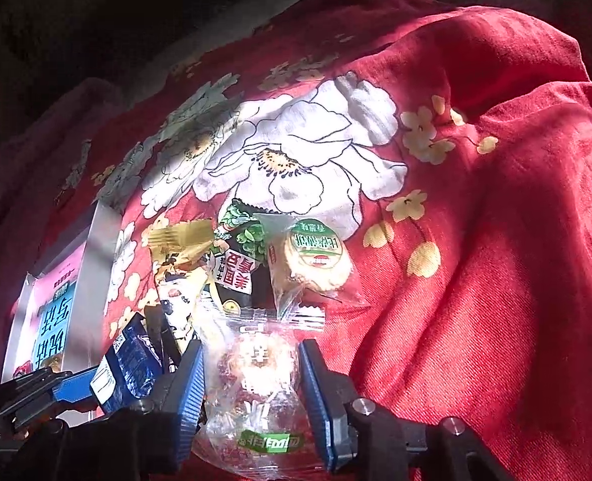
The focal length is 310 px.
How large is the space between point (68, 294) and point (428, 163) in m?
0.379

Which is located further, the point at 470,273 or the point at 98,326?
the point at 98,326

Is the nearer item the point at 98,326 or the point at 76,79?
the point at 98,326

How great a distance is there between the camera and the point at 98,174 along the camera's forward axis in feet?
1.485

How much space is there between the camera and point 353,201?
0.163m

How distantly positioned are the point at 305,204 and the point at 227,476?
0.145 metres

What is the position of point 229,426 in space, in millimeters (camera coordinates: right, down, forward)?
(-22, 64, 91)

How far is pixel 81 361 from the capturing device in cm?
19.0

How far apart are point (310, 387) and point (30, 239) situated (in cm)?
65.0

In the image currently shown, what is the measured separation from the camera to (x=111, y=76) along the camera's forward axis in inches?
62.78

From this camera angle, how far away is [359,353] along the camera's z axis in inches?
4.63

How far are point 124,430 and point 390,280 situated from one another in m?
0.116

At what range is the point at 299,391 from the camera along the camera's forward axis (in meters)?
0.098

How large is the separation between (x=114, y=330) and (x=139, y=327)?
0.252 feet

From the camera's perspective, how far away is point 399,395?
0.301ft

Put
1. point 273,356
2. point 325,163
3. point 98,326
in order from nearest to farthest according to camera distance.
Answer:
point 273,356 < point 325,163 < point 98,326

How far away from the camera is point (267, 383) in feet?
0.310

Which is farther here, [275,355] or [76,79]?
[76,79]

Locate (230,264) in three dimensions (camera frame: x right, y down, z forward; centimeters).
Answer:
(-3.0, 1.1, 14.0)

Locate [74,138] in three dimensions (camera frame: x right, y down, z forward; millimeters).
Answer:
(-608, -308, 668)

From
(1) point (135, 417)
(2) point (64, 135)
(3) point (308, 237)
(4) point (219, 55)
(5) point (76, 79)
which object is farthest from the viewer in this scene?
(5) point (76, 79)

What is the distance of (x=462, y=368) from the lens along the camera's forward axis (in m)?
0.089

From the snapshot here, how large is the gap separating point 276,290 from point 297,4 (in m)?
0.600
